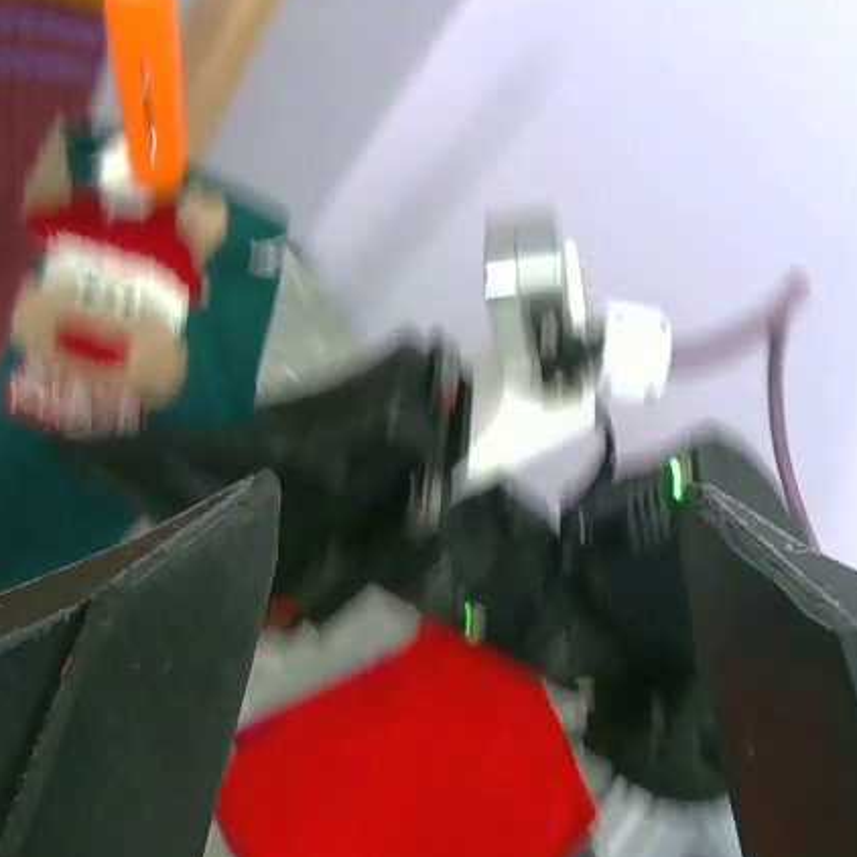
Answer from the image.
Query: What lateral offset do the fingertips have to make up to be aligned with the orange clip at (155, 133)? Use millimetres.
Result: It comes to 84mm to the left.
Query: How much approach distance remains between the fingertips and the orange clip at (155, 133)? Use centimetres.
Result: 9.5cm forward.
